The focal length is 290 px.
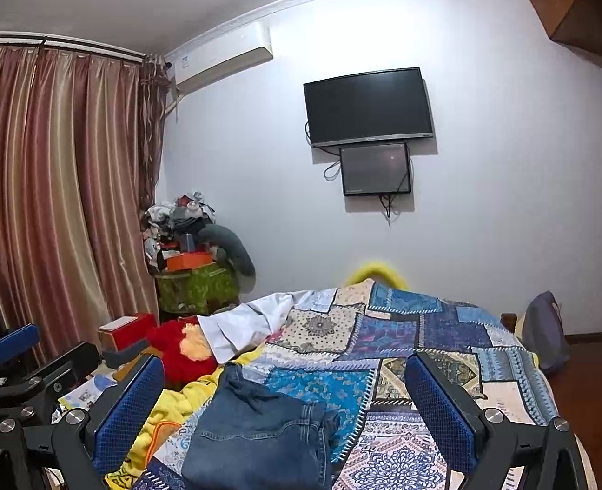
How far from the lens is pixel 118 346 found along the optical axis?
1.019m

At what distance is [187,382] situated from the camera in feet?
2.236

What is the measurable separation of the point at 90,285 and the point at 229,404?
160.2 centimetres

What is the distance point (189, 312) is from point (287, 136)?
1.338 m

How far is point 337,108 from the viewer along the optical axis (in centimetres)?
160.2

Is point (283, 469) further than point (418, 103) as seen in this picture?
No

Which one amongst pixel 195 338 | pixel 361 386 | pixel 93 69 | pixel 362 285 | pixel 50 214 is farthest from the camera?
pixel 93 69

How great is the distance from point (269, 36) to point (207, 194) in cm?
135.4

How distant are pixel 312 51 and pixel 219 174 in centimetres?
115.1

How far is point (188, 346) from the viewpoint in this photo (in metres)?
0.754

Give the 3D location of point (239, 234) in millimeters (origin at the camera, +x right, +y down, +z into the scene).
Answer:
(-454, -78, 2069)

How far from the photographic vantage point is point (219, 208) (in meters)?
2.102

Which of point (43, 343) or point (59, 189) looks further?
point (59, 189)

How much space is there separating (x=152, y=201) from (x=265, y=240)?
105.1 centimetres

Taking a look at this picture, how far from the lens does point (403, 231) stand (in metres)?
1.639

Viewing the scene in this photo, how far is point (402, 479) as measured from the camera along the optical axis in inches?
11.17

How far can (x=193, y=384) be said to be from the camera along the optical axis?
23.32 inches

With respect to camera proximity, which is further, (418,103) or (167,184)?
(167,184)

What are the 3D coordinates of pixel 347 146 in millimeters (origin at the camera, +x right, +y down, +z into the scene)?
(285, -591, 1630)

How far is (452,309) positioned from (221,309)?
1.503 metres

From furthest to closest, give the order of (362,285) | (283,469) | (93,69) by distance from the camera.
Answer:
(93,69)
(362,285)
(283,469)

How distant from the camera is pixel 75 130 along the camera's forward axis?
144.3 cm

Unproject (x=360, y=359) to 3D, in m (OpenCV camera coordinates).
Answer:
(0.145, 0.267, 0.625)
